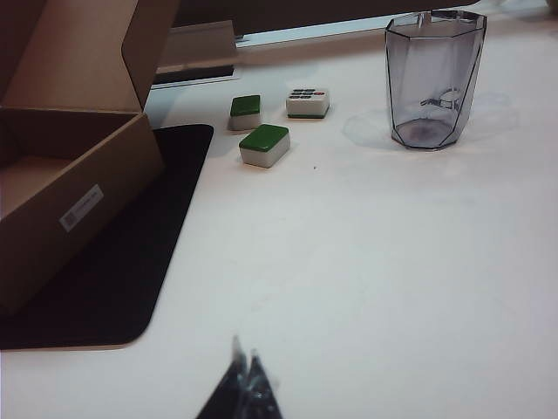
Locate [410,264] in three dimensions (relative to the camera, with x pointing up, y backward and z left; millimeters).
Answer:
(-37, -261, -83)

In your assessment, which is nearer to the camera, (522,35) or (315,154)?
(315,154)

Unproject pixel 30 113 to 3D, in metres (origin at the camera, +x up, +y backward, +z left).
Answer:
(0.096, -0.407, 0.259)

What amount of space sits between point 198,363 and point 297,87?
393mm

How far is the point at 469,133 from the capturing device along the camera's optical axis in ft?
1.247

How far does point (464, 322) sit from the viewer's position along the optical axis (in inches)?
8.78

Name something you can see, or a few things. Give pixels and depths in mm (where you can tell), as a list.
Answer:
- mat [131,253]: 300 mm
- clear glass cup [433,78]
- box [79,183]: 294 mm

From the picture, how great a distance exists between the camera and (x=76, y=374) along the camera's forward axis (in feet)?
0.744

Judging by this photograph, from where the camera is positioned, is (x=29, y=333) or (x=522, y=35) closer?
(x=29, y=333)

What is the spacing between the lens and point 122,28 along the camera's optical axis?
0.400 m

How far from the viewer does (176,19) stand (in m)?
0.654

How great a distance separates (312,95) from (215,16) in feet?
1.037

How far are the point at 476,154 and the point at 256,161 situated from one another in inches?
7.77

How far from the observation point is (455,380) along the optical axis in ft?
0.651

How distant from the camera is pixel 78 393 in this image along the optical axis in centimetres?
21.7

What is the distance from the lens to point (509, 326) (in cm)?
21.8

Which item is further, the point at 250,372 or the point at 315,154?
the point at 315,154

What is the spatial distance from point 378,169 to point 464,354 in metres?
0.182
